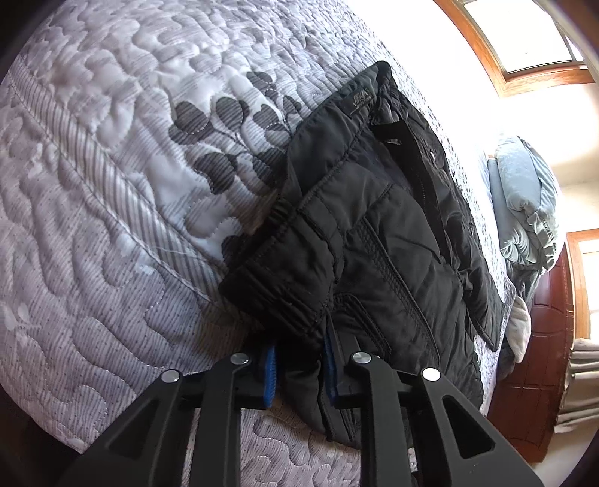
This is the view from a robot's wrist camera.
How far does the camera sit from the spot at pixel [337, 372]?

69 mm

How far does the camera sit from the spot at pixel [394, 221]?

153 mm

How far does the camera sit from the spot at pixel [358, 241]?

138 mm

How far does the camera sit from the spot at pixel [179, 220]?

88 mm

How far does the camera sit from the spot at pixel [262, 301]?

88 mm

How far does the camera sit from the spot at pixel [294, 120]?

134 mm

